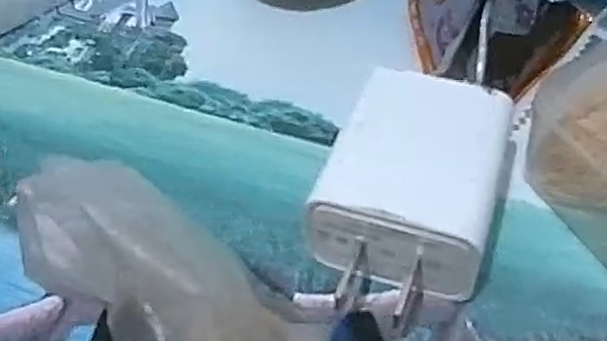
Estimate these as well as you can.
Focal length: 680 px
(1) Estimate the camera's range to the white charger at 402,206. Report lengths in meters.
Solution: 0.133 m
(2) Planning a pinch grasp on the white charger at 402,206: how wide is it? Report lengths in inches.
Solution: 1.5 in
